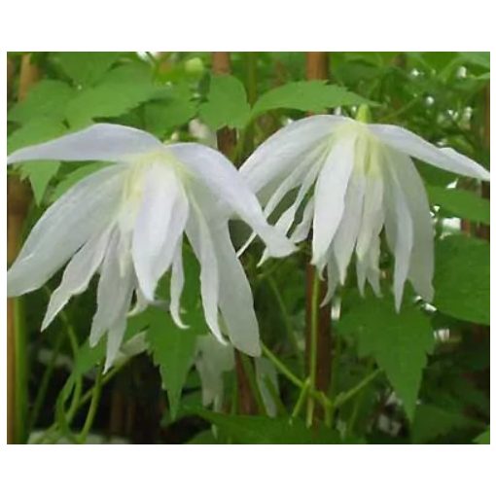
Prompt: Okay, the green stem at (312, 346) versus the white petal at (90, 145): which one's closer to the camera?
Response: white petal

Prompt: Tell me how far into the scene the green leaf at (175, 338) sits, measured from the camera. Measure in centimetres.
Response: 48.3

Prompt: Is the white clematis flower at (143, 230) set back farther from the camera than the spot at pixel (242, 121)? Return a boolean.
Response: False

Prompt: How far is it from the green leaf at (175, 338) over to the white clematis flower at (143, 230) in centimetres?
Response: 7.0

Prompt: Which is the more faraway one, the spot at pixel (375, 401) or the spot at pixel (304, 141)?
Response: spot at pixel (375, 401)

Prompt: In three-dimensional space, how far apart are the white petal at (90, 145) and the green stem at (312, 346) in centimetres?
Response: 13.3

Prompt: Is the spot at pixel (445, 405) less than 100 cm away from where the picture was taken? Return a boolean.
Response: True

